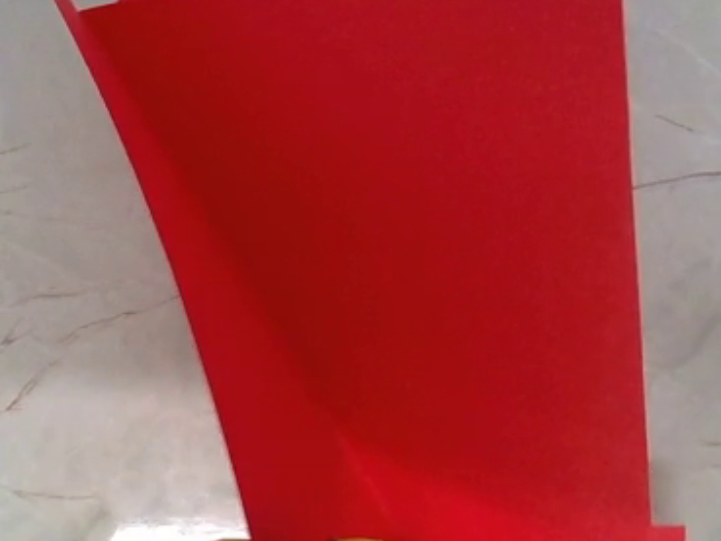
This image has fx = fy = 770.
- depth to the point at [63, 424]: 13.4 cm
- viewer distance to the point at [178, 274]: 13.2 cm
- the point at [77, 223] depth: 12.9 cm
- depth at the point at [4, 174]: 12.7 cm
- estimated depth of the point at [143, 495]: 13.7 cm
